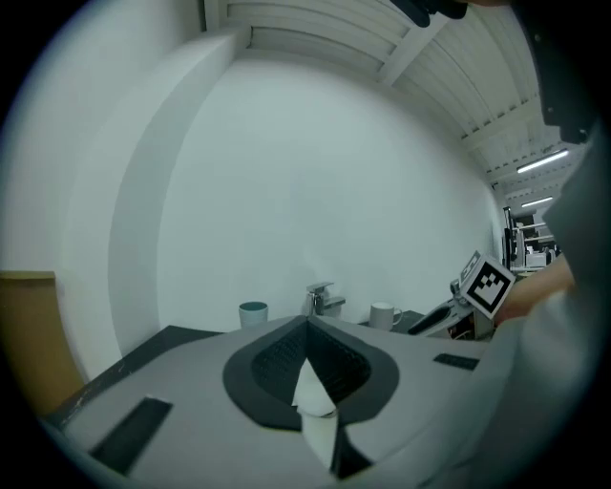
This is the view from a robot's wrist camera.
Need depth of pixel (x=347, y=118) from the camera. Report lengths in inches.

Estimated at 25.6 inches.

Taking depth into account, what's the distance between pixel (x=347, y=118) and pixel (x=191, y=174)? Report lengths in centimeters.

Straight line: 83.6 centimeters.

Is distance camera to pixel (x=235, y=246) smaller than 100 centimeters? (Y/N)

Y.

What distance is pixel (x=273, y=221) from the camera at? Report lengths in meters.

It's 0.484 meters away.

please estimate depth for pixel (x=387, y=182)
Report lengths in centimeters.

Estimated at 65.4 centimeters.

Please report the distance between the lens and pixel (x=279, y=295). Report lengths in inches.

Pixel (x=279, y=295) sits about 18.3 inches away.

